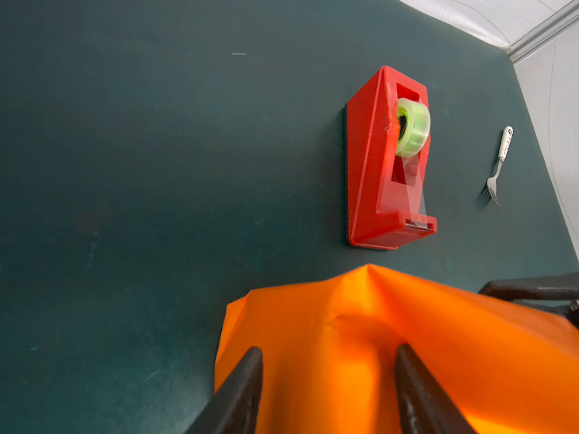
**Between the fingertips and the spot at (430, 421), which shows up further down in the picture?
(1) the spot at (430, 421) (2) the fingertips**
(1) the spot at (430, 421)

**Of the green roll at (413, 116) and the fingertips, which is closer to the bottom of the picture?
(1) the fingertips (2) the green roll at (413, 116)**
(1) the fingertips

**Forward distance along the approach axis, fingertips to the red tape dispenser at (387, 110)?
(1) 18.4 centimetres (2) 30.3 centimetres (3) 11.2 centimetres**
(1) 18.4 centimetres

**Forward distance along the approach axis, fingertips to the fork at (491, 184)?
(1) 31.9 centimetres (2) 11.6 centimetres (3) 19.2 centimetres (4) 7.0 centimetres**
(1) 31.9 centimetres

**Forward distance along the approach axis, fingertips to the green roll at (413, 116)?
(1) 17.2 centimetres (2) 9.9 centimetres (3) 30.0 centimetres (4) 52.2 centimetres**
(1) 17.2 centimetres

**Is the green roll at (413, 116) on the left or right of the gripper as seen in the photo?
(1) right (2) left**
(1) right

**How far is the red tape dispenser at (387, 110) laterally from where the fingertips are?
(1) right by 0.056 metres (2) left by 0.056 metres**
(1) right by 0.056 metres

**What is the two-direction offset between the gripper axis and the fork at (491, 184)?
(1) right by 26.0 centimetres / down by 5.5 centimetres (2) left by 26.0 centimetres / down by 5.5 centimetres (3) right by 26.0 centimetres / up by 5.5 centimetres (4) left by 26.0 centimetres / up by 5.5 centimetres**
(1) right by 26.0 centimetres / down by 5.5 centimetres

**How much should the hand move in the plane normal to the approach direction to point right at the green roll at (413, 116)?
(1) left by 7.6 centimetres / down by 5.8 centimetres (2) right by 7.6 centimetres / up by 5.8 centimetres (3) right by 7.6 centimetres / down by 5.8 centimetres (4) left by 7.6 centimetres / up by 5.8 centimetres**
(2) right by 7.6 centimetres / up by 5.8 centimetres

